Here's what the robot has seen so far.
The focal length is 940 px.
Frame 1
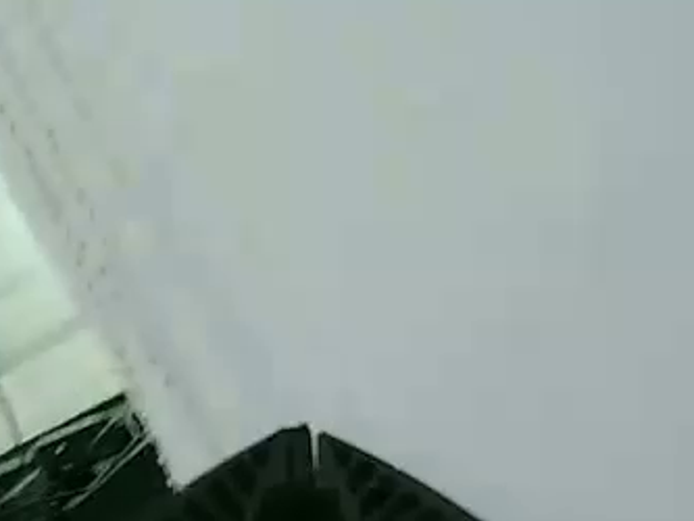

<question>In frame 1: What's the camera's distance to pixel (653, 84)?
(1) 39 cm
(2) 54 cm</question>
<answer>(1)</answer>
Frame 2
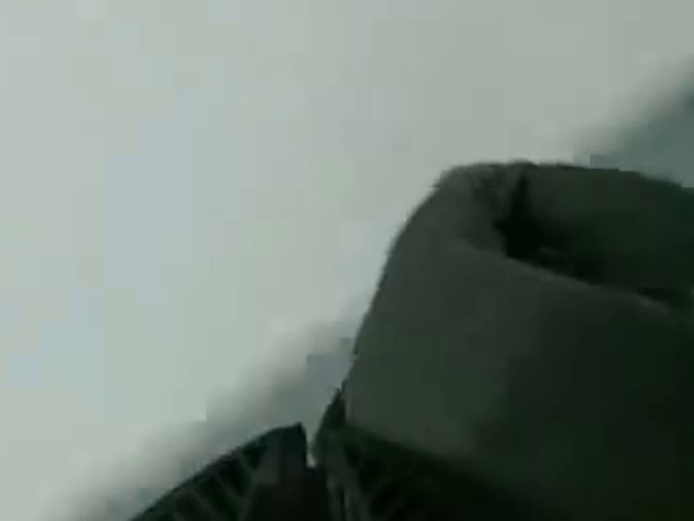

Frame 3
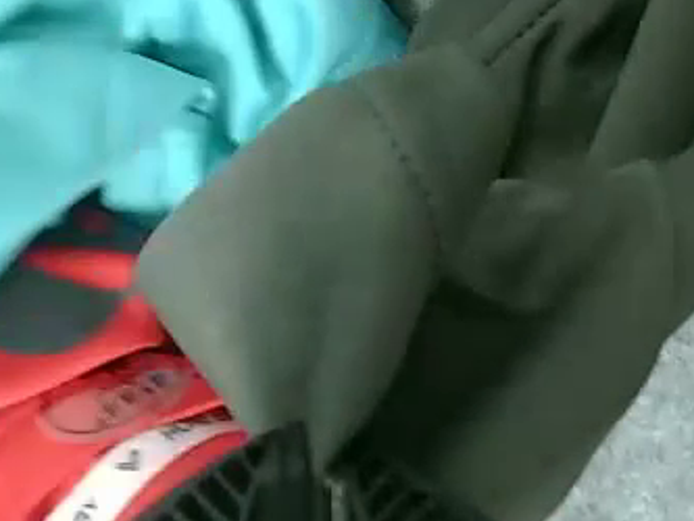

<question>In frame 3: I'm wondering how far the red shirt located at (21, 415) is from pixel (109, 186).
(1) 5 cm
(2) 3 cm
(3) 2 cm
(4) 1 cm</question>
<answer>(1)</answer>
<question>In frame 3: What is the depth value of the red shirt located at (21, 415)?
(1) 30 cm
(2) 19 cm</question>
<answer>(2)</answer>
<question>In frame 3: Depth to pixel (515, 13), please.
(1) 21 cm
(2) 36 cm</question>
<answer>(1)</answer>
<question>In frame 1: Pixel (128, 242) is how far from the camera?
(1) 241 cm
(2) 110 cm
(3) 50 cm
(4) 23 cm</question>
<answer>(3)</answer>
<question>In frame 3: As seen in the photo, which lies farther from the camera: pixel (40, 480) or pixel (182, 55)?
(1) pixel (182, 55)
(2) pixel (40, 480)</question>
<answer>(1)</answer>
